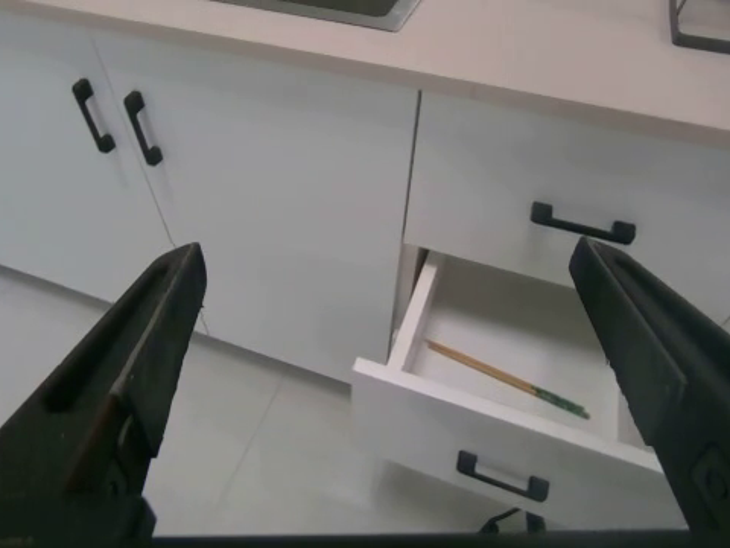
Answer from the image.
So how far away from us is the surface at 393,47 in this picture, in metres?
About 0.473 metres from the camera.

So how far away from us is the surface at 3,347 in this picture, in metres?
About 1.048 metres from the camera.

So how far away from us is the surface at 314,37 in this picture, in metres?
About 0.479 metres from the camera.

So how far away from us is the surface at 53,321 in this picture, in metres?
About 1.089 metres from the camera.

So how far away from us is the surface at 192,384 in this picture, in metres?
About 1.029 metres from the camera.

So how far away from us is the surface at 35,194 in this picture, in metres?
About 0.797 metres from the camera.

